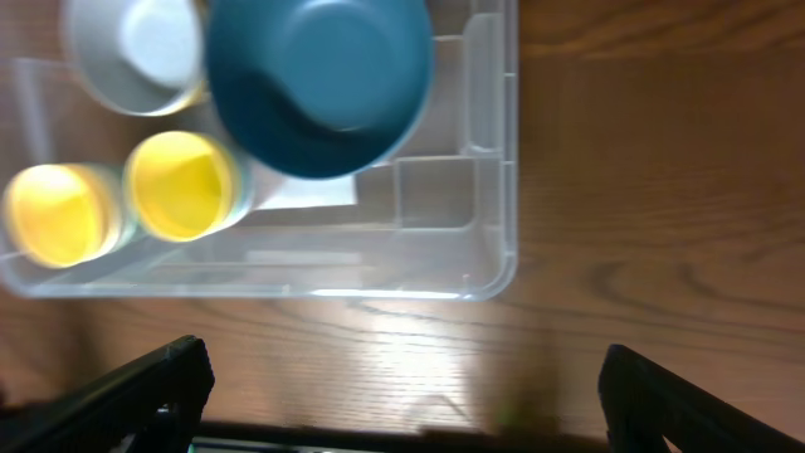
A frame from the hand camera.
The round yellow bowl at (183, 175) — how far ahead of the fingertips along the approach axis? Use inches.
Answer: Approximately 8.1 inches.
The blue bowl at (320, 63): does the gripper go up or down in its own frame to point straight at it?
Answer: It's up.
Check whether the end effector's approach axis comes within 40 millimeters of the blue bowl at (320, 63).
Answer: No.
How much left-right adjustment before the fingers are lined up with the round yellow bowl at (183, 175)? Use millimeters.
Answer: 156 millimeters to the left or so.
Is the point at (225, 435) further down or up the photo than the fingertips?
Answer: The point at (225, 435) is further down in the photo.
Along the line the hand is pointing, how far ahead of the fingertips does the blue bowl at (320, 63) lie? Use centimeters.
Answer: Close to 30.4 centimeters.
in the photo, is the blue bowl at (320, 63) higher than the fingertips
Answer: Yes.
